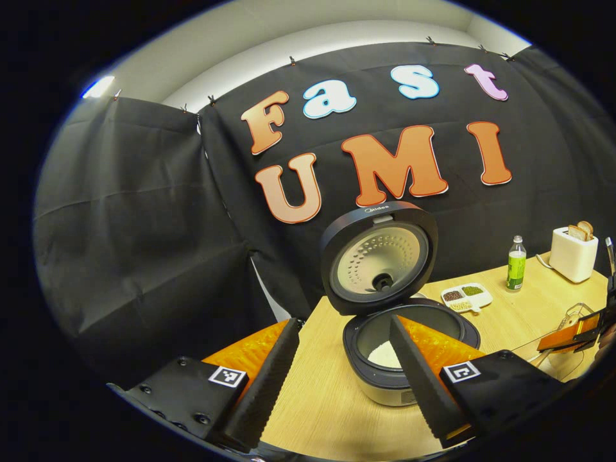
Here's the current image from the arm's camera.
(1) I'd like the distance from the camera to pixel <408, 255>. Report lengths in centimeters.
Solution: Roughly 35.9 centimeters
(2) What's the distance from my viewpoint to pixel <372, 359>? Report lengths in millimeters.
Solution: Roughly 326 millimeters
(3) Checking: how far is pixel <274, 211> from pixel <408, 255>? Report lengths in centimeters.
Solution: Roughly 72.9 centimeters
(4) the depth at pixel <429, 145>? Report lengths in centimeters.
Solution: Roughly 59.6 centimeters
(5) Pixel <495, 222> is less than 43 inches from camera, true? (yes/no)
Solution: Yes
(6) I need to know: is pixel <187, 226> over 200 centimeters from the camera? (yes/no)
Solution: No
